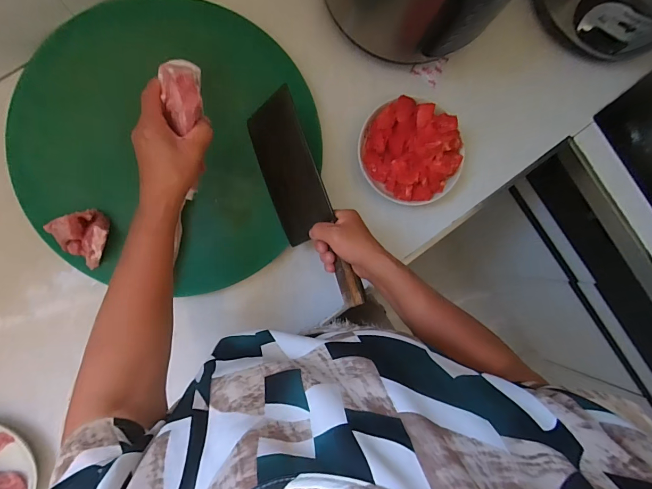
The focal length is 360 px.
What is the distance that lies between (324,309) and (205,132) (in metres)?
0.340

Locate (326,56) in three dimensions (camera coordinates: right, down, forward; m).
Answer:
(0.000, -0.316, 0.624)

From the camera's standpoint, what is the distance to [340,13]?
0.584 m

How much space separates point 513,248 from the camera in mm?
1171

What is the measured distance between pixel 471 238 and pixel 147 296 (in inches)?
47.22

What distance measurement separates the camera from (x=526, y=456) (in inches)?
7.70

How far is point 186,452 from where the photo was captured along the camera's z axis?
240mm

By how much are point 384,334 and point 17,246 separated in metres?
0.597

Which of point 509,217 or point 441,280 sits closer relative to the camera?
point 509,217

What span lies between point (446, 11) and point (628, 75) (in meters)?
0.413

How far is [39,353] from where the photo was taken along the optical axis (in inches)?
22.38

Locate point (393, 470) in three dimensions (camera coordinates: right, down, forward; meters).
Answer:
(0.035, 0.116, 0.184)

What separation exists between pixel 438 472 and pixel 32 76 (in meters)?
0.689

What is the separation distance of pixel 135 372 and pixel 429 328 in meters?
0.312

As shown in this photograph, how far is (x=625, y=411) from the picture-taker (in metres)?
0.282

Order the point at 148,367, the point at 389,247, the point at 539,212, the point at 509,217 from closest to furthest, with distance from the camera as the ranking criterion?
the point at 148,367 → the point at 389,247 → the point at 539,212 → the point at 509,217

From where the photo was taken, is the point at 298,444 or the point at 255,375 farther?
the point at 255,375

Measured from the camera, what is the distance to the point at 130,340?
1.110 ft

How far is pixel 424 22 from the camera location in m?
0.516

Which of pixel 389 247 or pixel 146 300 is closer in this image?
pixel 146 300

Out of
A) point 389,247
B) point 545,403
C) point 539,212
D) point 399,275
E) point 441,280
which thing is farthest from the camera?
point 441,280

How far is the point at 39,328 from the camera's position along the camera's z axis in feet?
1.890

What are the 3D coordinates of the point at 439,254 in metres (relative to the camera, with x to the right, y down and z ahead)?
(0.469, 0.045, 1.515)
